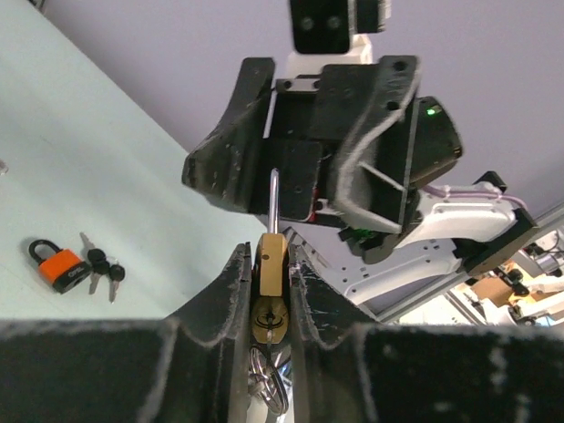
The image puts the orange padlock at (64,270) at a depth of 18.1 inches.
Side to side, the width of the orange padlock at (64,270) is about 1.6 inches.
